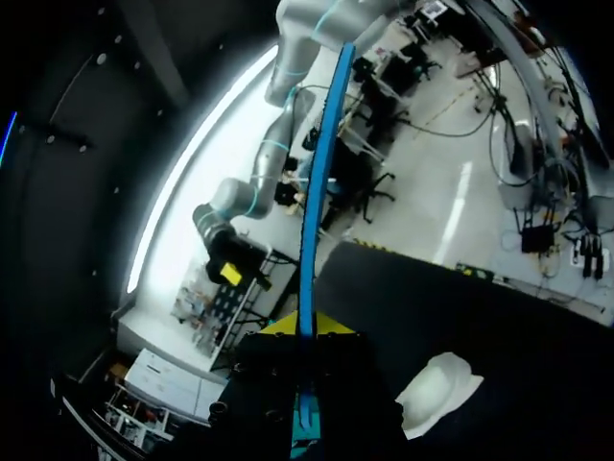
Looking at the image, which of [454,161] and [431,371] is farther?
[454,161]

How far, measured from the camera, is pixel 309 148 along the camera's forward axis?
5.968 ft

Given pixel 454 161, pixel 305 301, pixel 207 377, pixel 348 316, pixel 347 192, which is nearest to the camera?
pixel 305 301

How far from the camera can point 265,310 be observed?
320.0 centimetres

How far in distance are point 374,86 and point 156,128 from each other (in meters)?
3.361

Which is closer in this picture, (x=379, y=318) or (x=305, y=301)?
(x=305, y=301)

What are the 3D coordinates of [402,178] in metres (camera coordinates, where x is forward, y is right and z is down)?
(2.041, 1.053, -0.652)

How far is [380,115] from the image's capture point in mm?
2752

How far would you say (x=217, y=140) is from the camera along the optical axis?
2715 mm

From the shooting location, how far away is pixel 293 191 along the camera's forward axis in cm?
282.9

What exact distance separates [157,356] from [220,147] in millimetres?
3526

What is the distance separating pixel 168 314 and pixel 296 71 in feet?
12.817

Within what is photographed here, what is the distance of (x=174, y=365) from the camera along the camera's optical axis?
2.209m

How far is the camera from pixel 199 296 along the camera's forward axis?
9.422ft

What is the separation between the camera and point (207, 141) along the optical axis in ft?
8.780

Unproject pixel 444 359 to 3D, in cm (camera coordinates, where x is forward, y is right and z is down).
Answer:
(19.4, 18.8, 17.1)

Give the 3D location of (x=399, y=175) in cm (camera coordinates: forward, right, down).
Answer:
(211.6, 105.7, -70.9)

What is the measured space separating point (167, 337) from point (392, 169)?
14.670 feet

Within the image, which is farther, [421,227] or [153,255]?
[153,255]

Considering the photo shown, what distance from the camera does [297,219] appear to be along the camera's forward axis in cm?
314.9

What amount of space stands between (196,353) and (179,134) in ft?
11.894

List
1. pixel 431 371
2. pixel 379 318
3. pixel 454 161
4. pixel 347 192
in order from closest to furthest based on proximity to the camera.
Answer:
pixel 431 371 → pixel 379 318 → pixel 454 161 → pixel 347 192

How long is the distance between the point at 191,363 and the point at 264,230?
2632 mm
